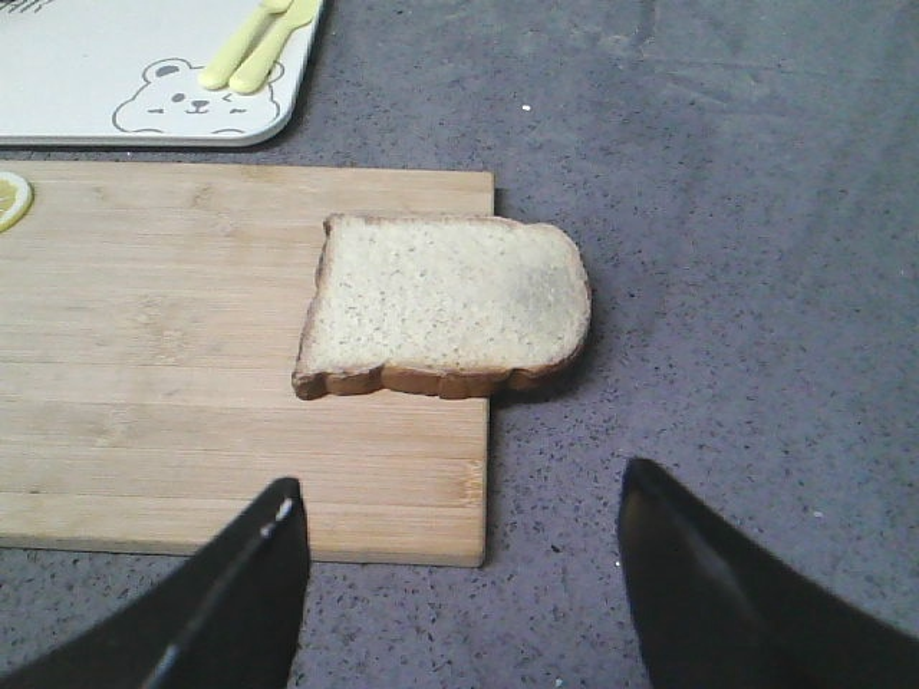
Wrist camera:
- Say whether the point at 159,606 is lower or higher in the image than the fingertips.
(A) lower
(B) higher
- A
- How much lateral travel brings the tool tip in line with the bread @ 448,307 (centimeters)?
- left by 0.8 cm
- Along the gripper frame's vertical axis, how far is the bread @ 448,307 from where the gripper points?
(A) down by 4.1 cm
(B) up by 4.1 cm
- A
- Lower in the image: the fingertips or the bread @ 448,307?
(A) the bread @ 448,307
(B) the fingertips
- B
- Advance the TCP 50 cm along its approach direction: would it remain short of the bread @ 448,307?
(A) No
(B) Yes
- A
